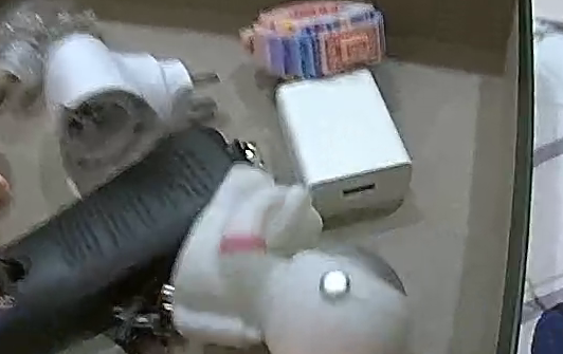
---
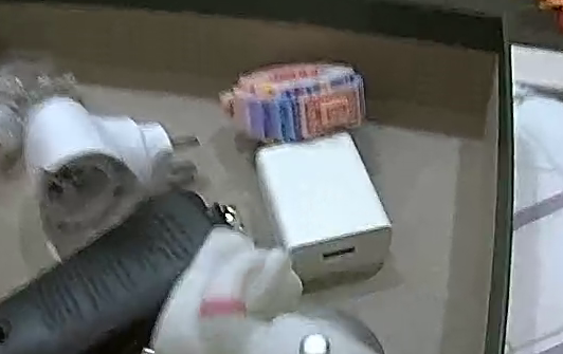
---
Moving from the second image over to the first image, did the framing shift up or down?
down
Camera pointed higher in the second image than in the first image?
yes
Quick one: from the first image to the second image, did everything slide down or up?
down
